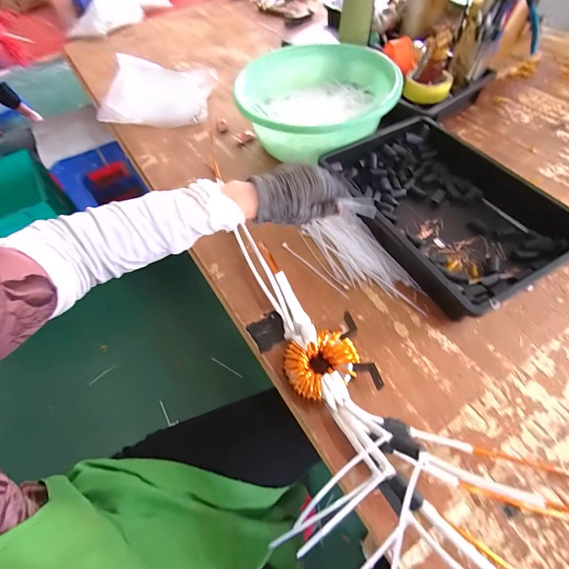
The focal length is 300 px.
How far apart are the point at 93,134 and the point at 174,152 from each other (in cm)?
55.7

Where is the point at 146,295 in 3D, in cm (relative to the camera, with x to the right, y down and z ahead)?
(-59.4, 4.8, 129.8)

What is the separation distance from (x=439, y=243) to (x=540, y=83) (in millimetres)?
593

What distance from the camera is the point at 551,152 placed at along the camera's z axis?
59.5cm

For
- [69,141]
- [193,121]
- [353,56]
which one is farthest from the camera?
[69,141]

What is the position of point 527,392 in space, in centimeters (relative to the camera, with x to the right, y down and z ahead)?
(29.5, 13.1, 36.8)

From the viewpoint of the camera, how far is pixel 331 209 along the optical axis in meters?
0.391

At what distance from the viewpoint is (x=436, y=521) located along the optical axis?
10.92 inches

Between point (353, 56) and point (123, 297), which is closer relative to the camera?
point (353, 56)

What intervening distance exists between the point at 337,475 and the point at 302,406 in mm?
120

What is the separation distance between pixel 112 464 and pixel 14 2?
1914mm

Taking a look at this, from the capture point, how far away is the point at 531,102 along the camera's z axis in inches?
27.04

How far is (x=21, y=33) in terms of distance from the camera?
1.034m

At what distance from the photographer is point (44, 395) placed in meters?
1.152

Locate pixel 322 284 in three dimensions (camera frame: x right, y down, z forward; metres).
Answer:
(0.060, 0.000, 0.472)

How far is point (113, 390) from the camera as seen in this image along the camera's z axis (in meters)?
1.184

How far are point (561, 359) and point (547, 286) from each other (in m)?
0.112

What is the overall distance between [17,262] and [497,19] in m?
0.880

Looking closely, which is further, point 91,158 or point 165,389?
point 165,389

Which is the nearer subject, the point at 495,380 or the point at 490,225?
the point at 495,380

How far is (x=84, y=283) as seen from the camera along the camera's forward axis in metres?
0.330

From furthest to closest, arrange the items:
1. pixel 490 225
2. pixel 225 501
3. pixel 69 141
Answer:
pixel 69 141, pixel 490 225, pixel 225 501

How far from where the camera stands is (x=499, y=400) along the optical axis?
0.366 meters
